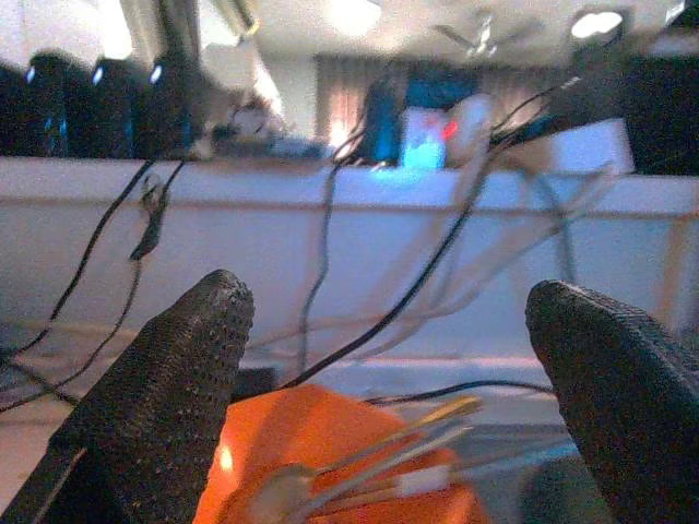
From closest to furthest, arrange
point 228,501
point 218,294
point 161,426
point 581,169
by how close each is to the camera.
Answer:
1. point 161,426
2. point 218,294
3. point 228,501
4. point 581,169

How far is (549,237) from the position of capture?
42.5 centimetres

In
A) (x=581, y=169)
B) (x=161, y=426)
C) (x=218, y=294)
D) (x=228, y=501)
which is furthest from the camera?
(x=581, y=169)

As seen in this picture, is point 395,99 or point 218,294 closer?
point 218,294

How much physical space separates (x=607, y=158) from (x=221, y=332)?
0.413m

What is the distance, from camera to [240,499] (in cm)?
28.8

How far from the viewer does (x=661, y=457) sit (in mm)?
61

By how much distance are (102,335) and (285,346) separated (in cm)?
17.7

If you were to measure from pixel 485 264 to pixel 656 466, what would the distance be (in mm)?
381

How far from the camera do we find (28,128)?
1.455ft

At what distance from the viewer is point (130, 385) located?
2.50 inches

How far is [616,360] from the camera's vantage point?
0.234ft

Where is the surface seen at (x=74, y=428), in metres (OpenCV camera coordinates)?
(-0.036, 0.021, 0.057)

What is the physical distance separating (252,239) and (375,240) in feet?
0.379

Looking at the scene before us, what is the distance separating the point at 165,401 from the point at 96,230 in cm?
40.7

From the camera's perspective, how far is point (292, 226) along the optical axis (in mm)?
419

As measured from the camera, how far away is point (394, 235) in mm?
424

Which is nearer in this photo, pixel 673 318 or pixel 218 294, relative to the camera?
pixel 218 294

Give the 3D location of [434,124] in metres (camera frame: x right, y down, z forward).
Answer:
(0.085, -0.147, 0.468)

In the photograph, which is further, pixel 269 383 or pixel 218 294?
pixel 269 383

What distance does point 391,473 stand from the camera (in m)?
0.270

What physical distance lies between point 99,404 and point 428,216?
384 millimetres

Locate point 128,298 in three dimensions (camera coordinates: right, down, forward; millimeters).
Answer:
(-215, 33, 422)
